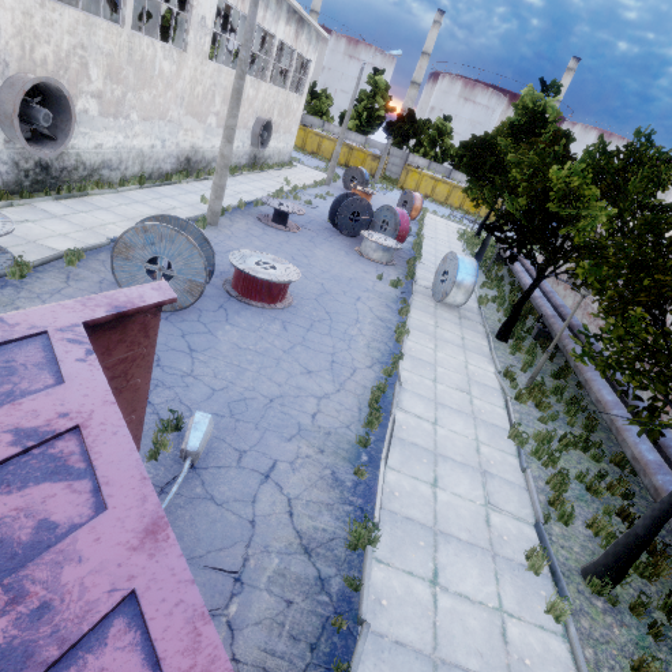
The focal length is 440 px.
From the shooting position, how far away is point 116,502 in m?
2.37

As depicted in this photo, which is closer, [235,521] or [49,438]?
[49,438]

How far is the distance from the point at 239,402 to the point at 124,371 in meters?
3.64

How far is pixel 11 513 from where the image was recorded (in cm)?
219

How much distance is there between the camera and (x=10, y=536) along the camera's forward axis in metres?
2.09

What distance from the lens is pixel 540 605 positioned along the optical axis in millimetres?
6467

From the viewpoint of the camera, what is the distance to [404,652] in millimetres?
5290

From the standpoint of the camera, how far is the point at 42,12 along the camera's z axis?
40.0ft

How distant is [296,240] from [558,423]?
40.7 ft

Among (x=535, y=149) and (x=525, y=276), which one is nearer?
(x=535, y=149)

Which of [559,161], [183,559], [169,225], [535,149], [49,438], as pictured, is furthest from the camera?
[535,149]

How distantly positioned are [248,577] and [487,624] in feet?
10.8

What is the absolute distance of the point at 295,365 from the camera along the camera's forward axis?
10116mm

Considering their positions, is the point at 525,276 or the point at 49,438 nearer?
the point at 49,438

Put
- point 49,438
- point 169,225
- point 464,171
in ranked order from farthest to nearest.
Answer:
point 464,171 → point 169,225 → point 49,438

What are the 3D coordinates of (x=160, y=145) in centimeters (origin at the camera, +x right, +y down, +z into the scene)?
(-778, -848, 1951)

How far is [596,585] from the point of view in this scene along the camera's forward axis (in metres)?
6.96

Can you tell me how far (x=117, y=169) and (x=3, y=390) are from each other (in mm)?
17509

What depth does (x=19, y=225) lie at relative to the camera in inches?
469

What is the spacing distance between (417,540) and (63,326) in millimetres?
5792

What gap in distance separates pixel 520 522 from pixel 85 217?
571 inches

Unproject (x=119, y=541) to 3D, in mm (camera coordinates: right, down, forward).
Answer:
(-1068, 1016, 2189)

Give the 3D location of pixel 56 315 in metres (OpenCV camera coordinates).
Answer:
(-2.28, -0.17, 3.63)
